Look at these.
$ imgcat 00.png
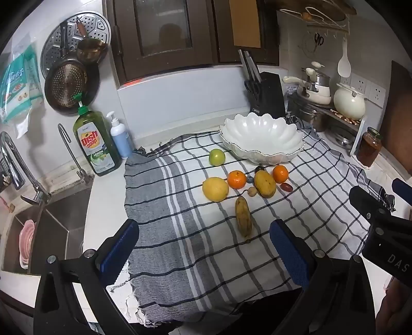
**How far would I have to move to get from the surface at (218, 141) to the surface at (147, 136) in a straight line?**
11 inches

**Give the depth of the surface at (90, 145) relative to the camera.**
16 inches

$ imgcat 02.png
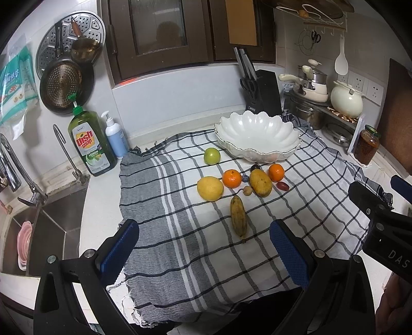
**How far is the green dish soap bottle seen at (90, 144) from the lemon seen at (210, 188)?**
16 inches

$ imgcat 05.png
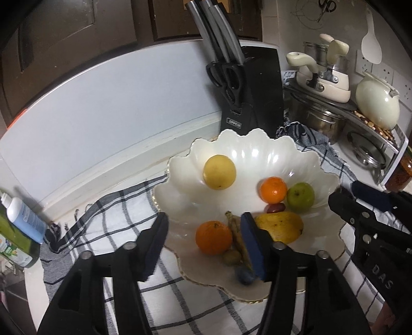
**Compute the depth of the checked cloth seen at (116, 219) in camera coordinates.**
10 inches

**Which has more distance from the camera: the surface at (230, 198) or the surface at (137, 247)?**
the surface at (230, 198)

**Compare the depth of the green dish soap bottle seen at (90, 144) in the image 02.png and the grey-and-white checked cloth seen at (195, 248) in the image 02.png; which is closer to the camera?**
the grey-and-white checked cloth

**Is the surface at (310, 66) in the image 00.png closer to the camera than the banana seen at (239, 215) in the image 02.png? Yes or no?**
no

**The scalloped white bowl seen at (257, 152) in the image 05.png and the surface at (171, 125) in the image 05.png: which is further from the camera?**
the surface at (171, 125) in the image 05.png

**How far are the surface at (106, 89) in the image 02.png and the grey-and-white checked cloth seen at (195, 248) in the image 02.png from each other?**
22 inches

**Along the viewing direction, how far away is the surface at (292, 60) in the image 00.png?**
22 inches

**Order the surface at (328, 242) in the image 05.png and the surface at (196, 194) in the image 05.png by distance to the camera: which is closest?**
the surface at (328, 242) in the image 05.png

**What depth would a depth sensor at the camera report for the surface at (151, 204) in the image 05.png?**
11 inches

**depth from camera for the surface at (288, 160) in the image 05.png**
11 inches

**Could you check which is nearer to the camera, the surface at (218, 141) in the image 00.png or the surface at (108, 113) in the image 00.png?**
the surface at (108, 113) in the image 00.png

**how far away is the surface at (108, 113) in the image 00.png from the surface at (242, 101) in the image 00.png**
21 inches

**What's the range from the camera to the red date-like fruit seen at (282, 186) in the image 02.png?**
14 inches

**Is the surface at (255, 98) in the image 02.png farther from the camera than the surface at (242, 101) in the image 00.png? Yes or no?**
no

